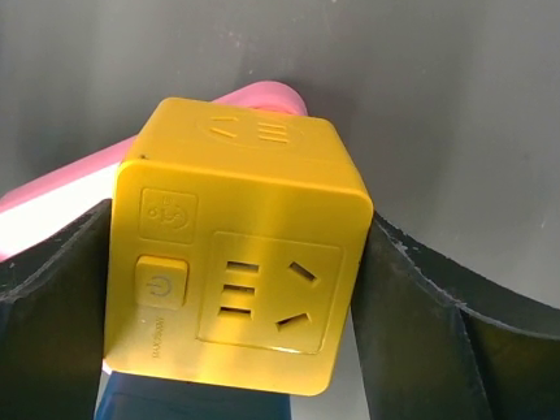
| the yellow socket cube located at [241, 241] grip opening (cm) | 5.7 |
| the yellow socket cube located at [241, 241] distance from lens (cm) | 11.5 |
